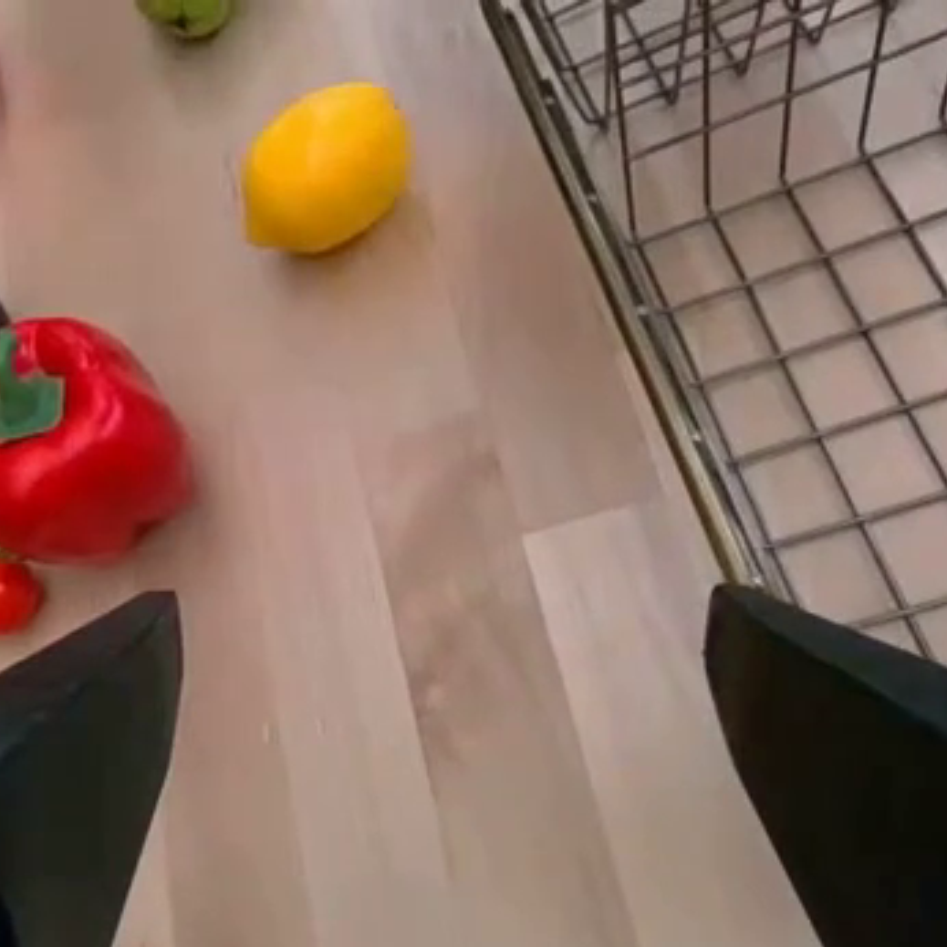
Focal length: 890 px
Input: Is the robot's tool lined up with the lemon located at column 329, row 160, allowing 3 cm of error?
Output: Nope.
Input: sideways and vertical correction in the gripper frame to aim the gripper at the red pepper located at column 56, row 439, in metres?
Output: 0.102 m to the left, then 0.025 m down.
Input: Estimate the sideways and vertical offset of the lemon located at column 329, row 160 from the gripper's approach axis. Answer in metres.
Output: 0.018 m to the left, then 0.056 m up.
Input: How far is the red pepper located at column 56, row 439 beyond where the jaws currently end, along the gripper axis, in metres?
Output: 0.166 m.
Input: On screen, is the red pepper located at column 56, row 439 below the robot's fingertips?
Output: Nope.
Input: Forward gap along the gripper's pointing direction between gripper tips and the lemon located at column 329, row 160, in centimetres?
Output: 23.9 cm.
